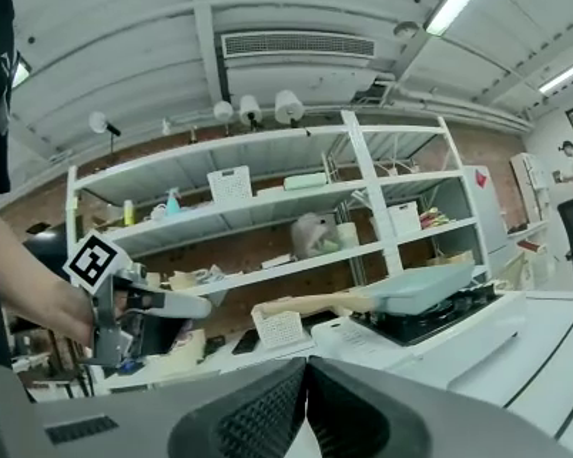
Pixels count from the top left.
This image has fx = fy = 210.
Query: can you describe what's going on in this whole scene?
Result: this is a wide, fisheye-style view of an indoor workspace with white shelves against a brick wall, holding baskets, bottles and other small items. someone's arm is on the left next to a handheld device with a black and white square marker on it, and a pale blue object with a wooden-looking handle sits near a black cooktop on the right. the dark fingers of a gripper show at the bottom.
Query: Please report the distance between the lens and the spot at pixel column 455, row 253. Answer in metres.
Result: 1.74 m
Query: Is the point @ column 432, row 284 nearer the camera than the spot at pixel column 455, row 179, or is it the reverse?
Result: the point @ column 432, row 284
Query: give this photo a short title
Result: gripper's view of a shelved kitchen workspace
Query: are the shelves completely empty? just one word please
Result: no
